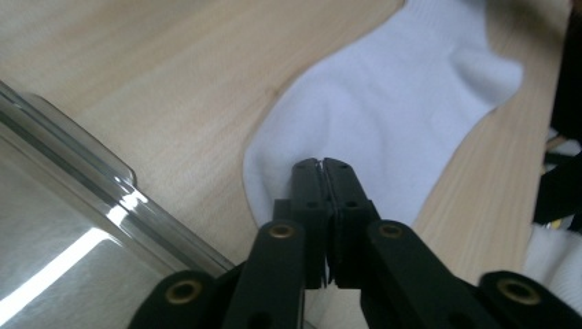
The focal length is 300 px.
* **depth of the spot at pixel (144, 180):** 0.099 m
* **true distance the spot at pixel (125, 87) to the spot at pixel (125, 174):** 0.035 m
* **the spot at pixel (125, 87) distance from viewpoint:** 0.108 m
* **the spot at pixel (70, 166)/the spot at pixel (435, 250) farther from lens:** the spot at pixel (435, 250)
